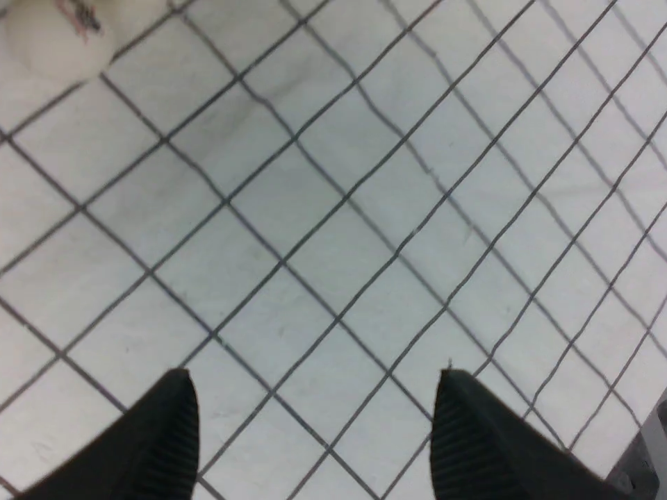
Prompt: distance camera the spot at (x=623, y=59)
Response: 440 millimeters

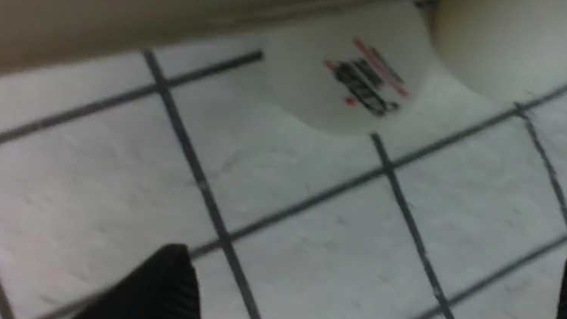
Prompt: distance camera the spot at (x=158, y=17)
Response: 82 millimeters

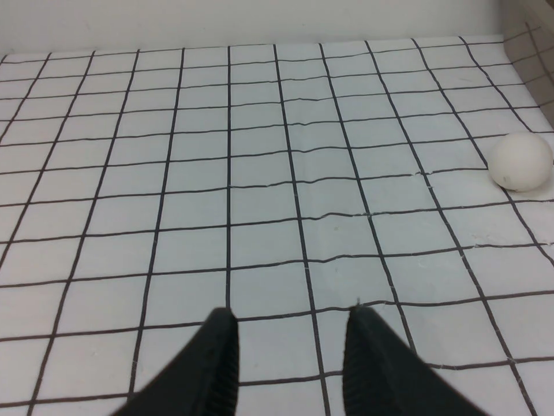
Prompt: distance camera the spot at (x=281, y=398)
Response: 253 millimeters

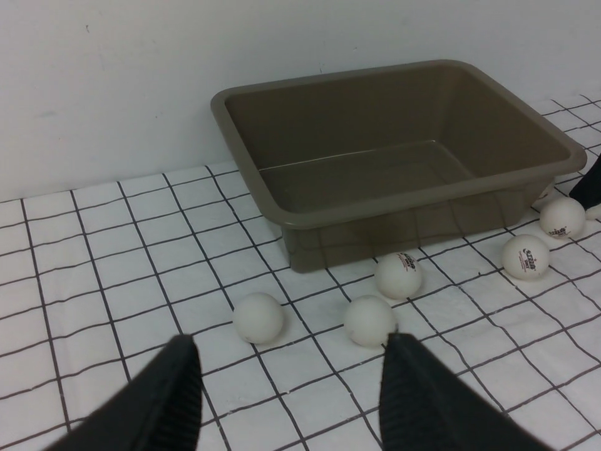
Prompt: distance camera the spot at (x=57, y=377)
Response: 416 millimeters

